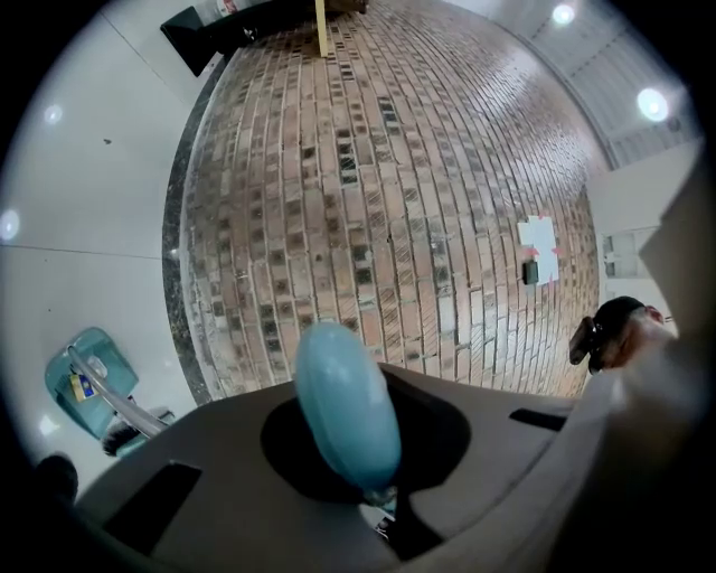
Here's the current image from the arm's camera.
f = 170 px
**how far away is the spot at column 338, row 319 from the spot at column 474, row 307
I need it in inches. Format: JSON**
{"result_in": 17}

**From where this photo was taken, how far away is the spot at column 474, row 307? I need it in inches. Format: JSON**
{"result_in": 19}

**Calculate the distance from the spot at column 271, row 365 to the spot at column 487, row 163. I need it in inches. Format: JSON**
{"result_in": 42}

**What is the direct line distance between the spot at column 321, row 212 and the spot at column 463, row 273? I need it in inches. Format: JSON**
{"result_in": 19}

